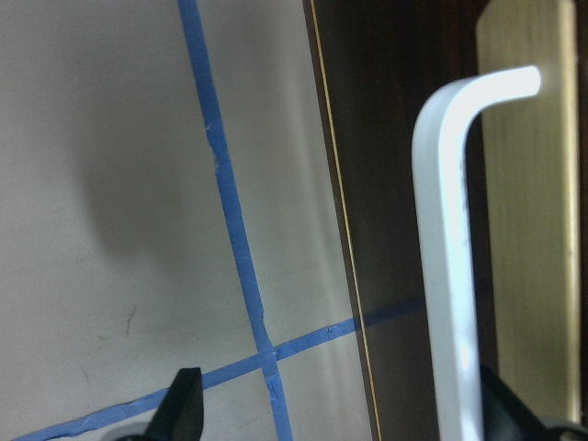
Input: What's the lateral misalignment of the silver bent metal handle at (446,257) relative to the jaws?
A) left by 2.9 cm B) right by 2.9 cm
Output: B
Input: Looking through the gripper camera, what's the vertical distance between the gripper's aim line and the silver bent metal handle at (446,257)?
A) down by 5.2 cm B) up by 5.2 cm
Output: B
